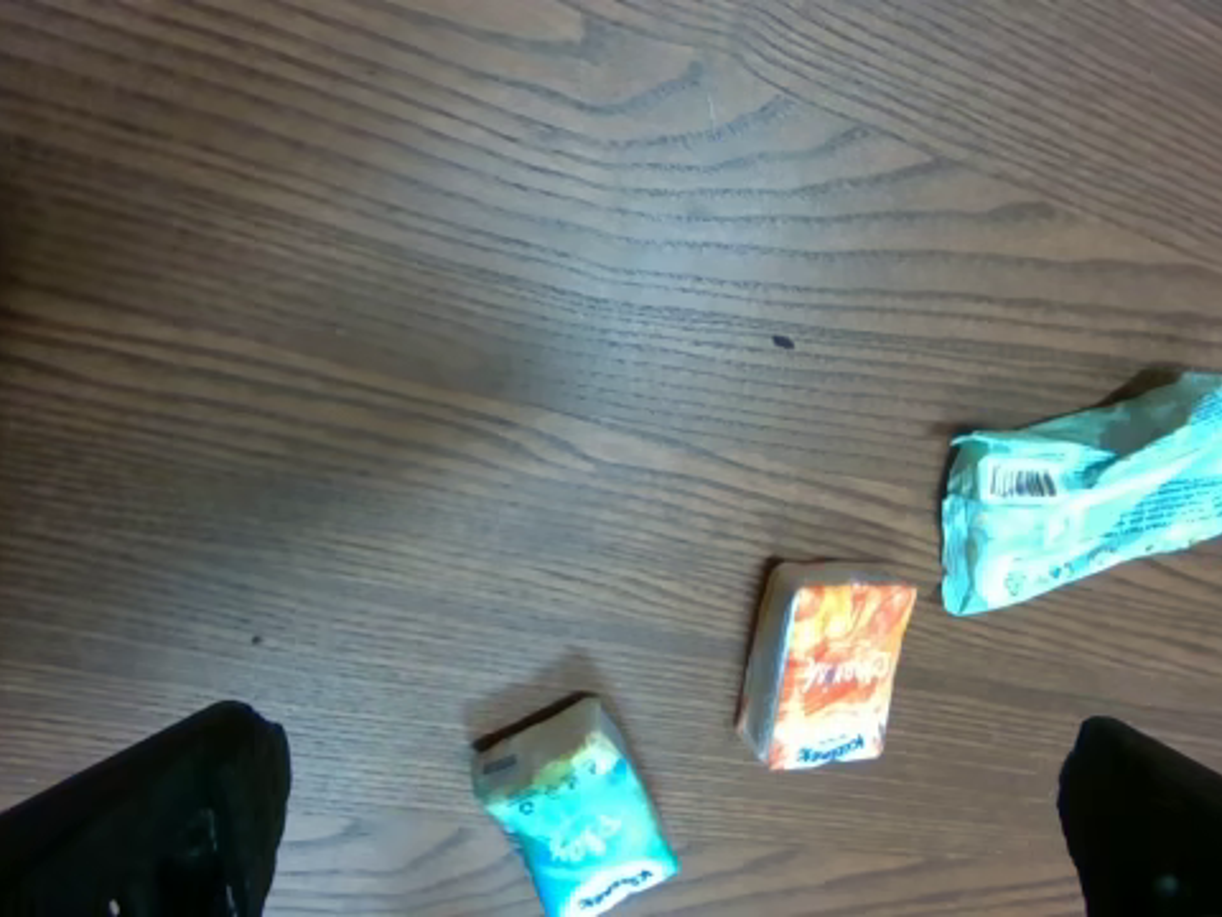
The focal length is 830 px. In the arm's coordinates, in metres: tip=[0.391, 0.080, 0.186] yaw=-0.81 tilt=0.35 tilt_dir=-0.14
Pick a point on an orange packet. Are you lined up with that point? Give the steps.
Orange packet: at (833, 615)
Going straight down, the gripper lands at: (506, 428)
Offset right in the picture ≈ 0.111 m
Offset up in the picture ≈ -0.069 m
Picture right, in the arm's axes = (cos(yaw), sin(yaw)) = (cos(-0.81), sin(-0.81)) = (0.689, -0.724)
Picture up, in the arm's axes = (-sin(yaw), cos(yaw)) = (0.724, 0.689)
Move = offset right × picture right + offset up × picture up = 0.111 × (0.689, -0.724) + (-0.069) × (0.724, 0.689) = (0.027, -0.128) m
Goal = tip + move = (0.391, 0.080) + (0.027, -0.128) = (0.418, -0.048) m
Length of the move = √(0.027² + (-0.128)²) = 0.131 m
Lined up (within 0.02 m)? 0.131 ≥ 0.02, so no
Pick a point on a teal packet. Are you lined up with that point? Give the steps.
Teal packet: at (1083, 492)
Going straight down, the gripper lands at: (506, 428)
Offset right in the picture ≈ 0.209 m
Offset up in the picture ≈ -0.029 m
Picture right, in the arm's axes = (cos(yaw), sin(yaw)) = (cos(-0.81), sin(-0.81)) = (0.689, -0.724)
Picture up, in the arm's axes = (-sin(yaw), cos(yaw)) = (0.724, 0.689)
Move = offset right × picture right + offset up × picture up = 0.209 × (0.689, -0.724) + (-0.029) × (0.724, 0.689) = (0.123, -0.171) m
Goal = tip + move = (0.391, 0.080) + (0.123, -0.171) = (0.514, -0.091) m
Length of the move = √(0.123² + (-0.171)²) = 0.211 m
Lined up (within 0.02 m)? 0.211 ≥ 0.02, so no
